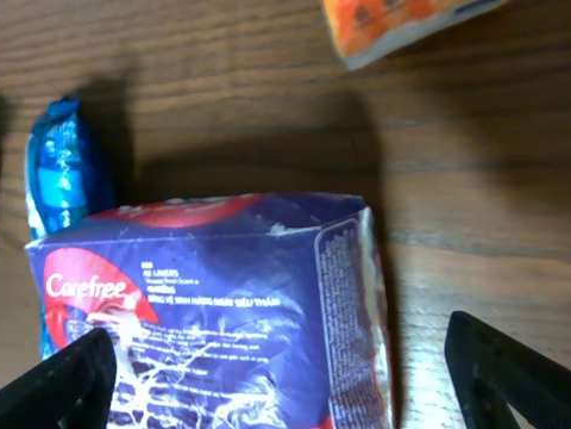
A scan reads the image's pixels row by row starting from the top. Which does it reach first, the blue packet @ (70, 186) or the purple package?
the blue packet
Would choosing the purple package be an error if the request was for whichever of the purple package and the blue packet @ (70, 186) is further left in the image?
yes
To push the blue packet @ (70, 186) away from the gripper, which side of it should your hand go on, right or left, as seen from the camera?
right
